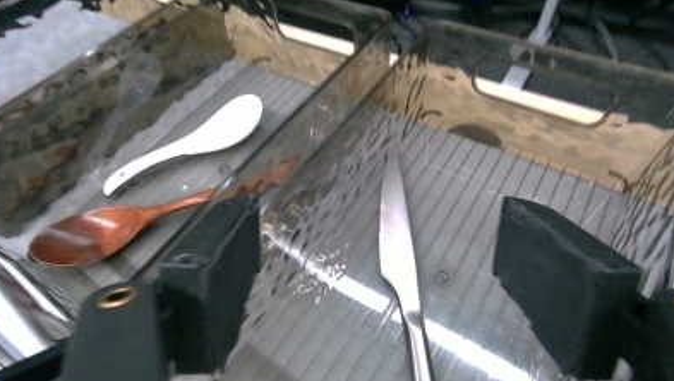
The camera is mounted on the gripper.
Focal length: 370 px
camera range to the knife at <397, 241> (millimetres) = 228
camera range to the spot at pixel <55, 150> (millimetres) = 273
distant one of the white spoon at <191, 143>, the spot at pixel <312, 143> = white spoon at <191, 143>
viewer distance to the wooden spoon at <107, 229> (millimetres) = 246
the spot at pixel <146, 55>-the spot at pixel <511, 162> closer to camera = spot at pixel <511, 162>
